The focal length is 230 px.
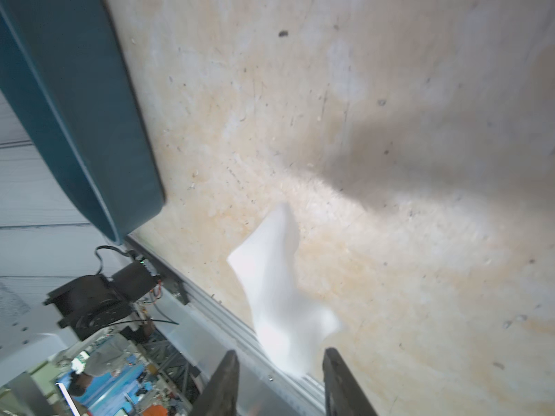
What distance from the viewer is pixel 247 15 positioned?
130 millimetres

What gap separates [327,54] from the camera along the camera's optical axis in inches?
4.45

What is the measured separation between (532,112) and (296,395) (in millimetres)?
389

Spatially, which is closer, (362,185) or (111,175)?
(362,185)

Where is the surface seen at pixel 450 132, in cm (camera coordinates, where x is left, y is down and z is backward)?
(-7.1, -2.9, -9.6)

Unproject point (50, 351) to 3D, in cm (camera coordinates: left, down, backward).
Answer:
(32.2, 18.8, -32.6)

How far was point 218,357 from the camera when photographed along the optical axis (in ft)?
1.69

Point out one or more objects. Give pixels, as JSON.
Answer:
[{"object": "crumpled white wipe", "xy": [278, 288]}]

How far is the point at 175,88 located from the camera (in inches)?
7.64

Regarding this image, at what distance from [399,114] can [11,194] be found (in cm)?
69.4

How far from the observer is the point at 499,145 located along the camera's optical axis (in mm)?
88

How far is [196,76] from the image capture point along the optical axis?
0.17 m

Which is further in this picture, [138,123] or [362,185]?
[138,123]

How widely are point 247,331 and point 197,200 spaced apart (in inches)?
7.97

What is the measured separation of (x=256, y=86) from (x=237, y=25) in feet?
0.10

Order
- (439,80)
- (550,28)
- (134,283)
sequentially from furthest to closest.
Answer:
(134,283)
(439,80)
(550,28)

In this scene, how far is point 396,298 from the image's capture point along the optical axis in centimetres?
14.8

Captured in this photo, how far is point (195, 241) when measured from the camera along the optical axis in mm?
309
